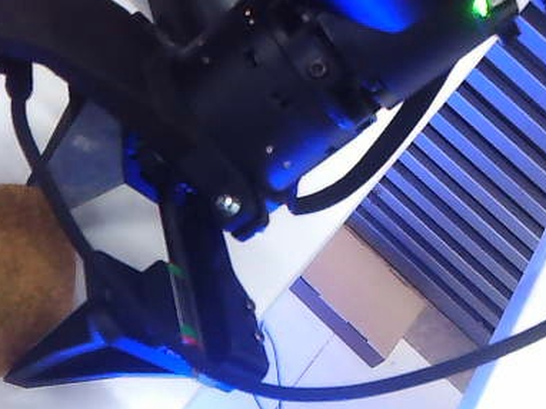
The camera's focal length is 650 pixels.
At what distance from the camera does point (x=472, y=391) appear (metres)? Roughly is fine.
0.36 meters

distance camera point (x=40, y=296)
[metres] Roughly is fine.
0.22 meters

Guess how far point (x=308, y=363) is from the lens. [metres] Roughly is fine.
1.15 meters

